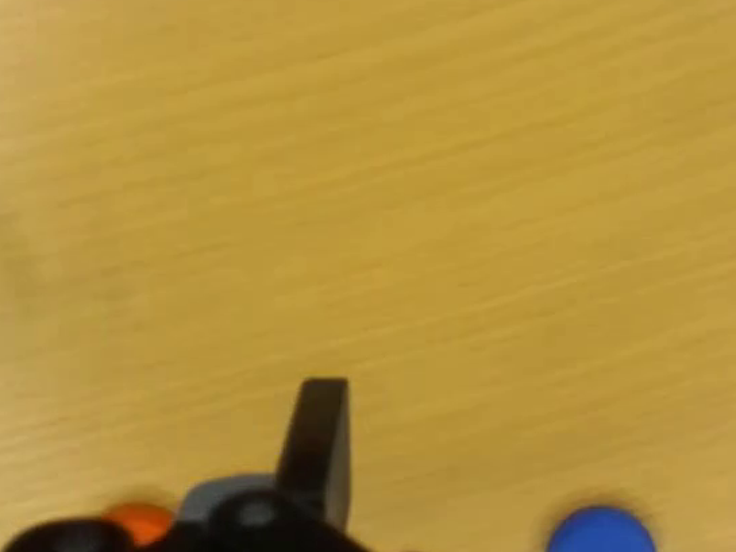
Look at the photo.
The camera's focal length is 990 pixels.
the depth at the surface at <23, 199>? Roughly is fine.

32 cm

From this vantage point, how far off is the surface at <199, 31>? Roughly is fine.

30 cm

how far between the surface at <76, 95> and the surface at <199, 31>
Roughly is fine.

4 cm

